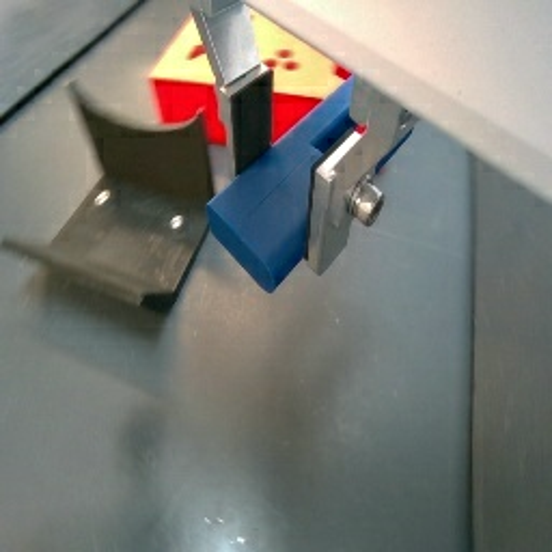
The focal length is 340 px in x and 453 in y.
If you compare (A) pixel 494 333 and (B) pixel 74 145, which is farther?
(B) pixel 74 145

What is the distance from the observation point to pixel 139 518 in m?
0.183

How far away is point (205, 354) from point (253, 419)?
0.048 metres

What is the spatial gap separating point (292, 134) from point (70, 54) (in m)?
0.427

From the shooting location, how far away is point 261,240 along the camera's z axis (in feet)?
0.445

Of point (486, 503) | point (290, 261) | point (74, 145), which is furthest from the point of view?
point (74, 145)

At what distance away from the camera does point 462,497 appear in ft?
0.597

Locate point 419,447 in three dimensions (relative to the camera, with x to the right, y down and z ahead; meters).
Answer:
(0.088, 0.075, 0.196)

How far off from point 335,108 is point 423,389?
0.140 metres

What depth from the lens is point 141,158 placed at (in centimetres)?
28.3

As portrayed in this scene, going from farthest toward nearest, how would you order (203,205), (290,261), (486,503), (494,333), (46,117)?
1. (46,117)
2. (203,205)
3. (494,333)
4. (486,503)
5. (290,261)

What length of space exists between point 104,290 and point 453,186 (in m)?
0.295

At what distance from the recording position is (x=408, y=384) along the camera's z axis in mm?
214

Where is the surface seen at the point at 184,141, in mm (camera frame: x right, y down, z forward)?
(-65, -77, 255)

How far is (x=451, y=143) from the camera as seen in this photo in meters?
0.334

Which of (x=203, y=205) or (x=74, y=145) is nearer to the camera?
(x=203, y=205)

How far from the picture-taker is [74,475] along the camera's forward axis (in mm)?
195

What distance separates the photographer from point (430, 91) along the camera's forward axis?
65 millimetres

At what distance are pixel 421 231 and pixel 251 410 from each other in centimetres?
17.8

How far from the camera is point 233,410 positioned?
0.211m

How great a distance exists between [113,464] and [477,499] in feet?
0.661

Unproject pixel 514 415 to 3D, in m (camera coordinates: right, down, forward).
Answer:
(0.131, 0.056, 0.178)

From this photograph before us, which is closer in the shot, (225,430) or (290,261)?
(290,261)
